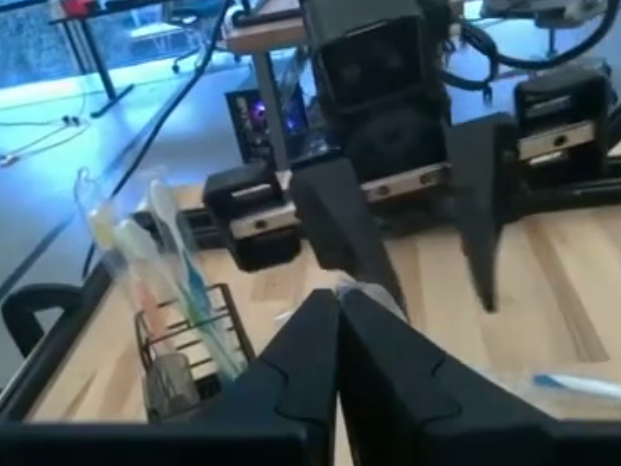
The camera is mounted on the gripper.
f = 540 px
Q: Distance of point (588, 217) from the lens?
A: roughly 572 millimetres
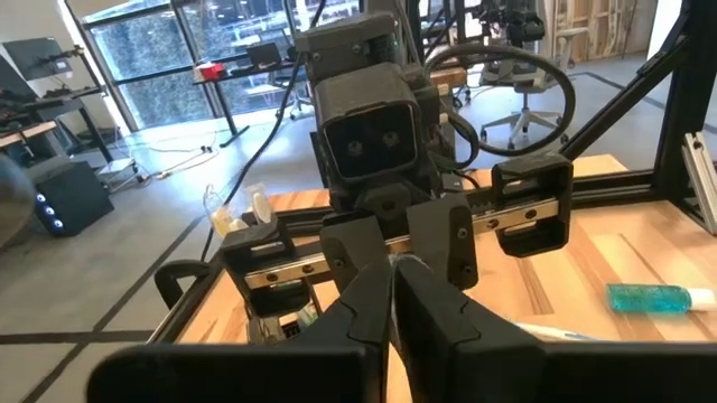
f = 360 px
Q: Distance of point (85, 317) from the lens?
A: roughly 1954 millimetres
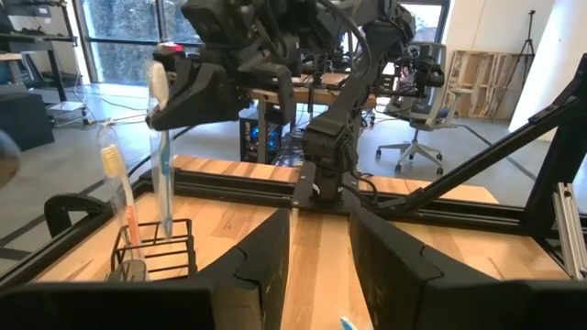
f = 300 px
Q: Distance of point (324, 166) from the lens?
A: roughly 523 millimetres
